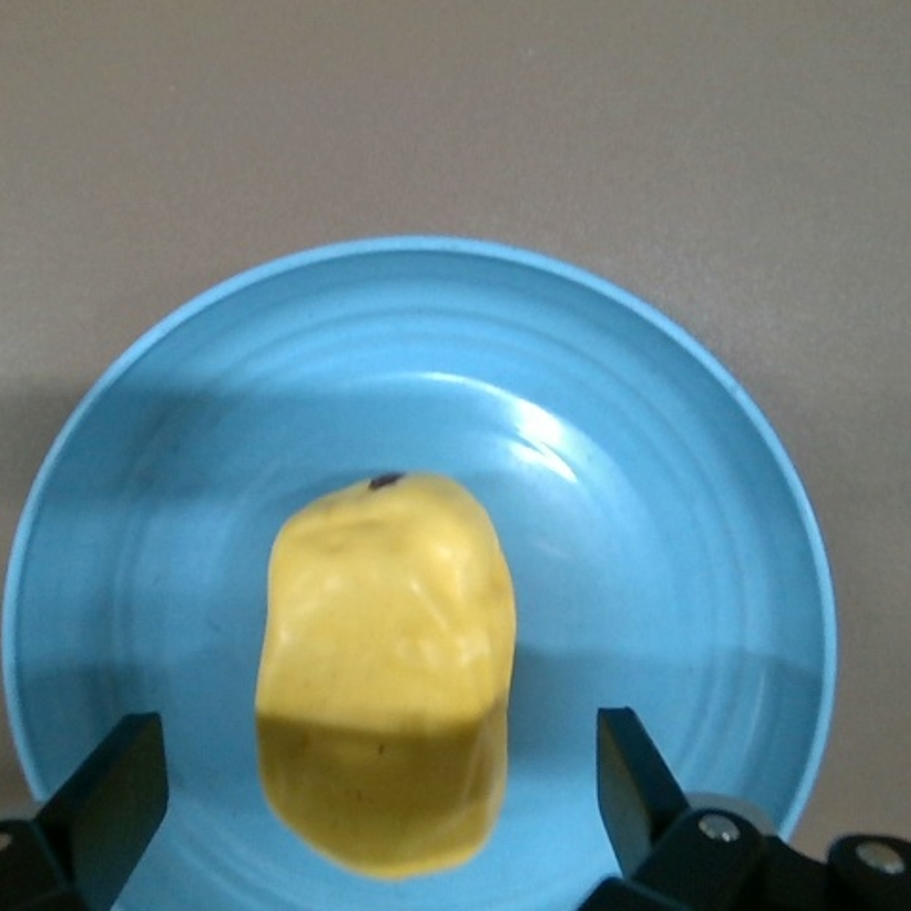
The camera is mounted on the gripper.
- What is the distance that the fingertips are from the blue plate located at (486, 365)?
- The fingertips are 0.088 metres from the blue plate located at (486, 365).
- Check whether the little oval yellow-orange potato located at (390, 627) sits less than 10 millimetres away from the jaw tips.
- No
